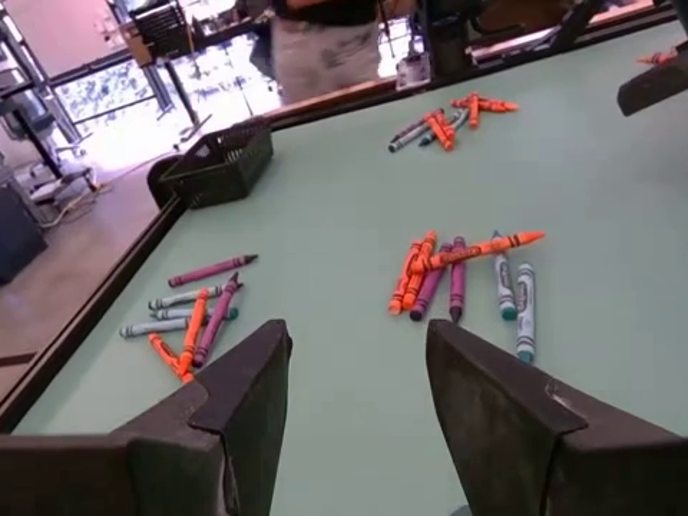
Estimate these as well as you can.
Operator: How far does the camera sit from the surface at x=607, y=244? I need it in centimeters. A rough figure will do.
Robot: 31 centimeters
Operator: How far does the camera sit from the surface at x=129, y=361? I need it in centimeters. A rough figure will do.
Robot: 36 centimeters
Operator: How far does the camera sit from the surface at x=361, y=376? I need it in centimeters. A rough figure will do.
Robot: 28 centimeters
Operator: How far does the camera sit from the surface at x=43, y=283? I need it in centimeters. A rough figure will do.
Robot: 264 centimeters
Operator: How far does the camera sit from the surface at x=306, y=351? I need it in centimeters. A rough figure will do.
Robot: 31 centimeters
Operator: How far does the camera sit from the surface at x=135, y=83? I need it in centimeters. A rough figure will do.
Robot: 385 centimeters
